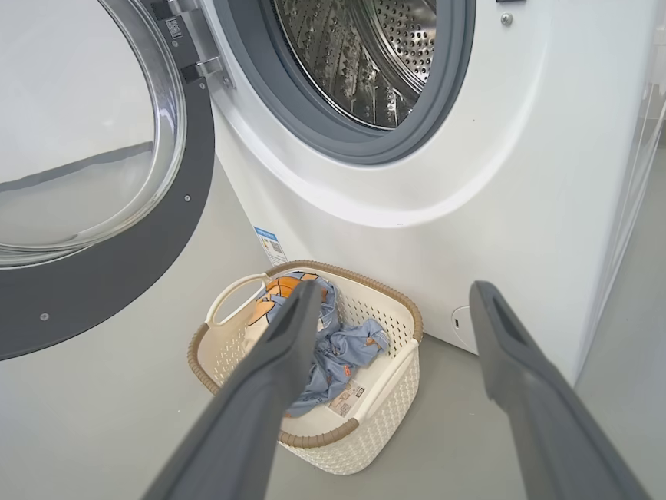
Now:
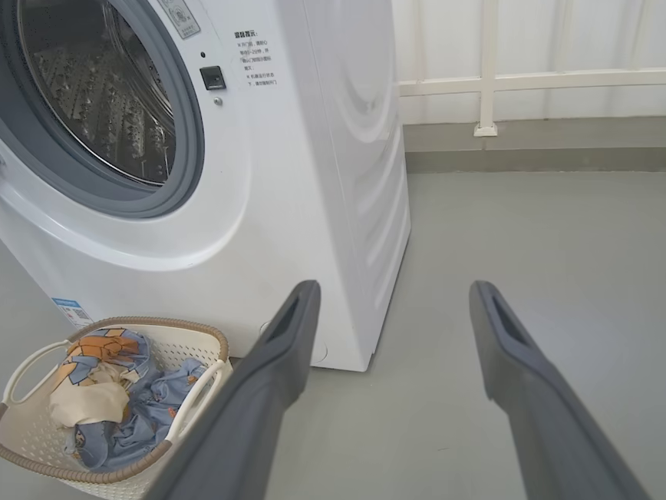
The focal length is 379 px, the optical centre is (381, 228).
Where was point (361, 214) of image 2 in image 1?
[632, 198]
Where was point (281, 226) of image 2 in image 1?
[543, 201]
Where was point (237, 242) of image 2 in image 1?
[470, 209]
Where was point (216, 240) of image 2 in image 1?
[440, 202]
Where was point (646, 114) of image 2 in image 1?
out of view
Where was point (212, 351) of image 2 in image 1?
[399, 320]
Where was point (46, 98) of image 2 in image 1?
[280, 21]
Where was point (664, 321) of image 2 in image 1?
out of view
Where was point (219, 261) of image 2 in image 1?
[438, 226]
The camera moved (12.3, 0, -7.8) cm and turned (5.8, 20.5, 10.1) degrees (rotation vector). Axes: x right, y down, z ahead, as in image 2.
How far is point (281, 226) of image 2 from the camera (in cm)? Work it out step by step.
Same point in image 1: (543, 201)
Lens distortion: small
Without the rotation = (543, 201) rotated by (-5.8, -20.5, -10.1) degrees = (395, 226)
Disparity in x = 395 - 281 = 114 px
Pixels from centre = 395 - 381 = 14 px
Depth = (focal length × move right - pixels from centre × move ahead) / disparity = (379 × 12.3 - 14 × (-7.8)) / 114 = (4661.7 - (-109.2)) / 114 = 4770.9 / 114 = 41.8 cm
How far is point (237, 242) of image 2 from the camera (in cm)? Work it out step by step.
Same point in image 1: (470, 209)
Lens distortion: small
Without the rotation = (470, 209) rotated by (-5.8, -20.5, -10.1) degrees = (332, 244)
Disparity in x = 332 - 237 = 95 px
Pixels from centre = 332 - 381 = -49 px
Depth = (focal length × move right - pixels from centre × move ahead) / disparity = (379 × 12.3 - (-49) × (-7.8)) / 95 = (4661.7 - 382.2) / 95 = 4279.5 / 95 = 45.0 cm
